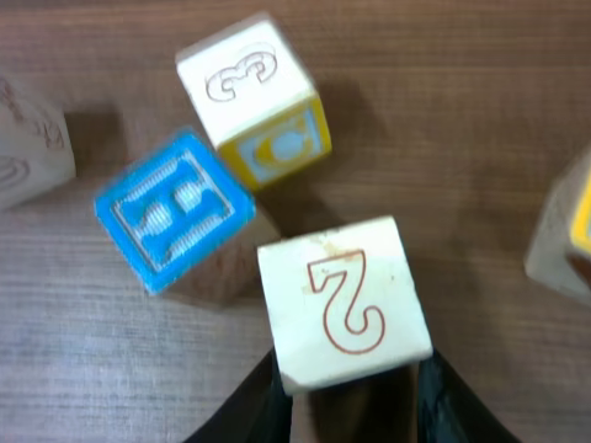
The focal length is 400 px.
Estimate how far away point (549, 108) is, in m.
0.131
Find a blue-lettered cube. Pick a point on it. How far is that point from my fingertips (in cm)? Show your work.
Where the fingertips would meet: at (354, 367), depth ≈ 9.5 cm
Blue-lettered cube: at (185, 222), depth ≈ 9.2 cm
Ahead = object depth - fingertip depth = 9.2 - 9.5 = -0.3 cm
Right of the fingertips ≈ -3.9 cm
Down from the fingertips ≈ -3.5 cm
Straight-line distance = sqrt(ahead^2 + right^2 + down^2) = sqrt((-0.3)^2 + (-3.9)^2 + (-3.5)^2) = 5.2 cm
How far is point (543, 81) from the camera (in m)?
0.135
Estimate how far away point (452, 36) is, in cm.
14.4
